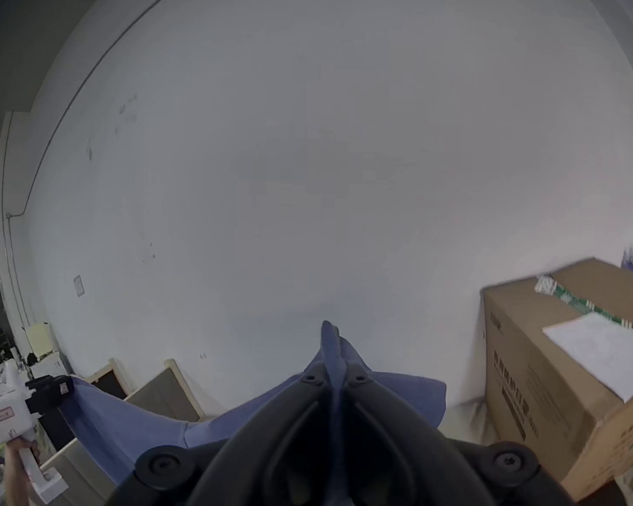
Please estimate how far the spot at pixel (236,322) lies from the spot at pixel (430,301). Report lengths in cm. No need to be exact. Spell it out.
seventy-seven centimetres
Distance from camera: which is greater, the spot at pixel (385,367) or the spot at pixel (236,322)?
the spot at pixel (236,322)
Estimate the distance from the camera to the spot at pixel (325,212). Report lengths in cm. No need to be exact. Spell it out.
eighty centimetres
So how far away from us is the spot at pixel (382,337) in this picture? Report lengths in cm. No need to be exact. Spell it out.
eighty-three centimetres
distance the spot at pixel (385,367) and the spot at pixel (397,248)
Report lengths in cm. No need to be exact. Spell it out.
forty-six centimetres
Guess how far the spot at pixel (430,301) is from the lens. Report lengths in cm. No need to be exact. Spell it out.
seventy-six centimetres
